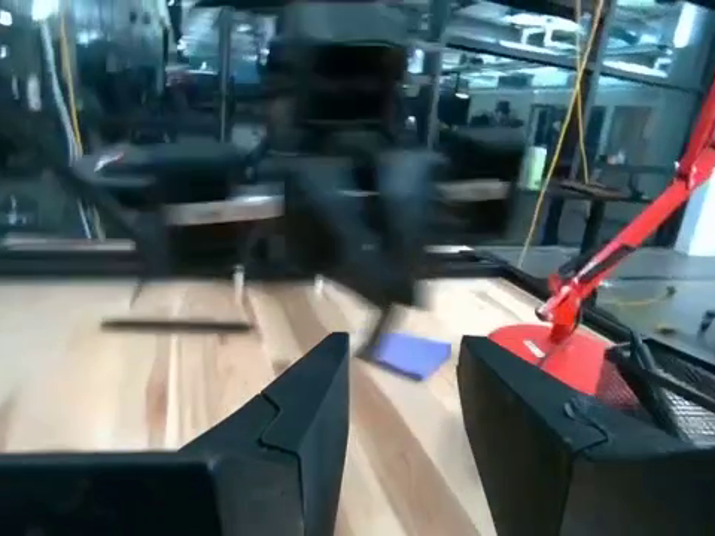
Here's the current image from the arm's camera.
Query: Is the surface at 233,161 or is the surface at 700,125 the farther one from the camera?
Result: The surface at 700,125
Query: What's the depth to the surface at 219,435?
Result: 6.2 cm
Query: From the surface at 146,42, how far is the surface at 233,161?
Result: 349.5 cm
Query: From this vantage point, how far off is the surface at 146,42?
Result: 314.5 cm
